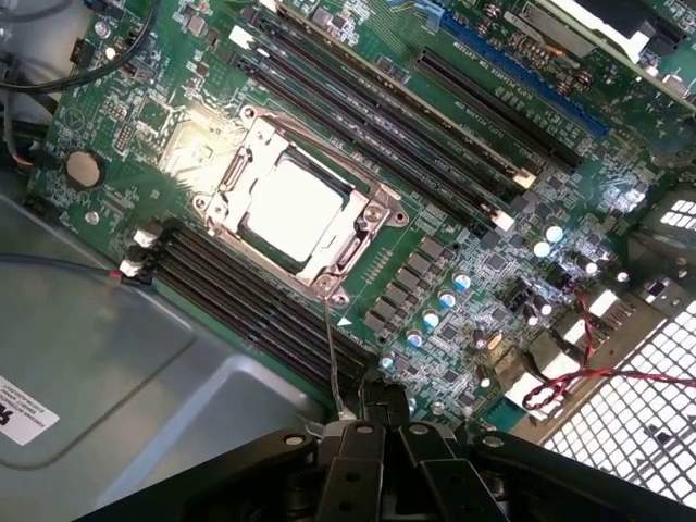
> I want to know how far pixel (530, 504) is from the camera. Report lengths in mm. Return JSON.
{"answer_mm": 90}
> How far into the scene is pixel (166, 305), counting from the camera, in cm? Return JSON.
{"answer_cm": 25.0}
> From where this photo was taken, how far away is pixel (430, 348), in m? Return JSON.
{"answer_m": 0.237}
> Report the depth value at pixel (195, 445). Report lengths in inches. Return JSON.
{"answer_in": 7.5}
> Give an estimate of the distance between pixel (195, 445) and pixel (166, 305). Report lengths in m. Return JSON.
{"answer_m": 0.091}
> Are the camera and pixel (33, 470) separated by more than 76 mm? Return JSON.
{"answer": true}
